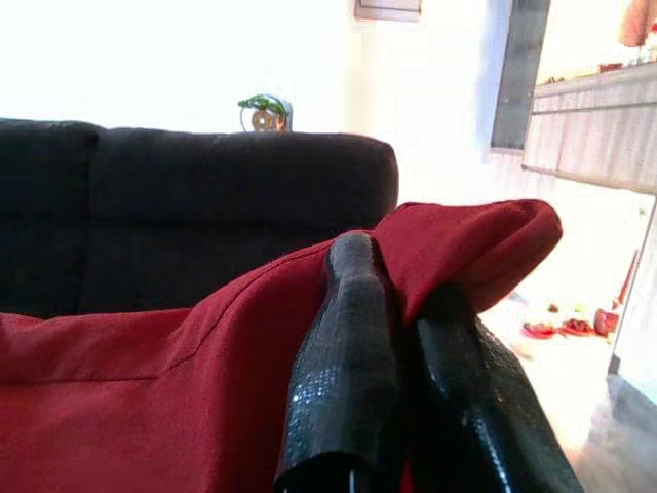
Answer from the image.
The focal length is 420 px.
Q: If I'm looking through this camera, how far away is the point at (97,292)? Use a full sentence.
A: Along the camera's viewing axis, the point at (97,292) is 83.6 centimetres out.
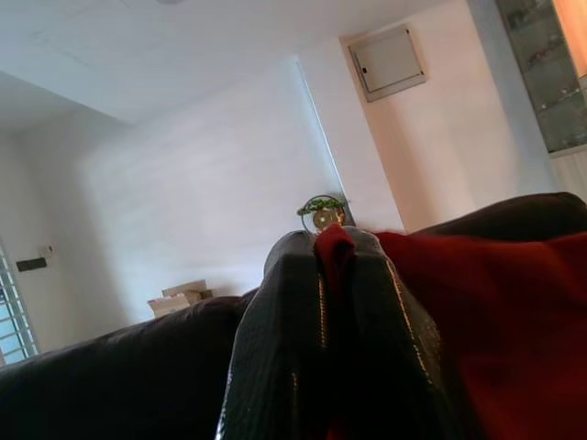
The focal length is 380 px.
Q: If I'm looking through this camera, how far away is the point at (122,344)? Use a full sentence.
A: Along the camera's viewing axis, the point at (122,344) is 73.8 centimetres out.
